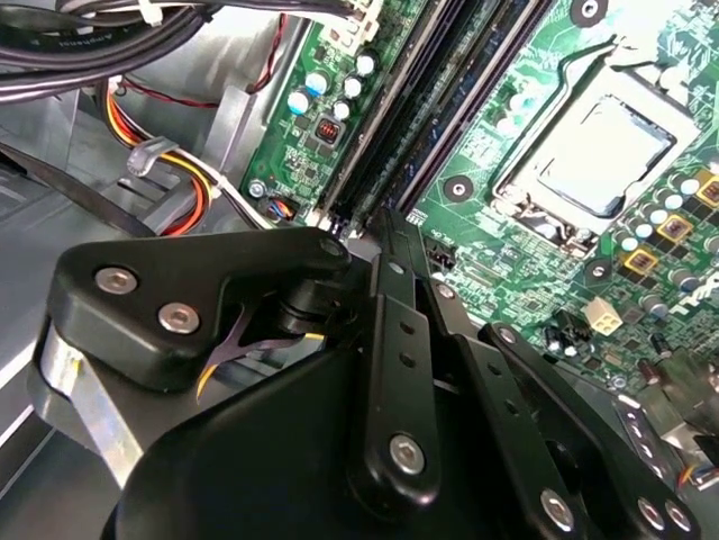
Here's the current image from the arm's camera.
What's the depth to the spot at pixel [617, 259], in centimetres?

19.5 centimetres.

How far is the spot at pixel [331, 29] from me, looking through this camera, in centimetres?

13.8 centimetres.

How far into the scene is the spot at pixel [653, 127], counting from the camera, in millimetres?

161 millimetres.

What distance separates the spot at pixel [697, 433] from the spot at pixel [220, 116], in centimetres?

25.5 centimetres.

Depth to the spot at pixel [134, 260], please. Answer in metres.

0.083 metres.

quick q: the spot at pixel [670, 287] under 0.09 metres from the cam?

No.

